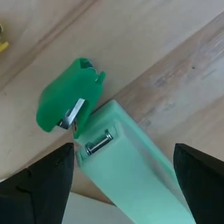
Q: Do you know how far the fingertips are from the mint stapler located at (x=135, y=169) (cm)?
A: about 1.7 centimetres
